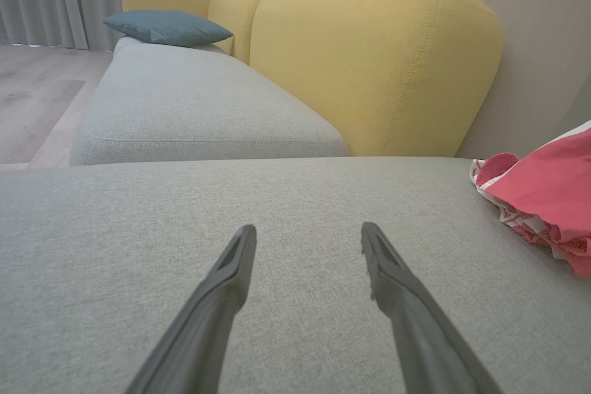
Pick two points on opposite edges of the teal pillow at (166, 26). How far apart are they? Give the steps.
Real size ≈ 64.7 cm
Opposite edges: (104, 20), (232, 34)
Size in pixels = sqrt((232 - 104)^2 + (34 - 20)^2) = 129 px
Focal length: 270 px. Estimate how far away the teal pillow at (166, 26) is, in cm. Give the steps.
Depth = focal length * real size / size in pixels = 270 * 64.7 / 129 = 135.4 cm
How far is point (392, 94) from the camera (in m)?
0.58
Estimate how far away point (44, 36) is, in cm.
240.1
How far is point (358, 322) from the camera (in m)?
0.17
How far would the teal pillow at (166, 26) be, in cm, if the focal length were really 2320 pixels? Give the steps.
Depth = focal length * real size / size in pixels = 2320 * 64.7 / 129 = 1163.6 cm
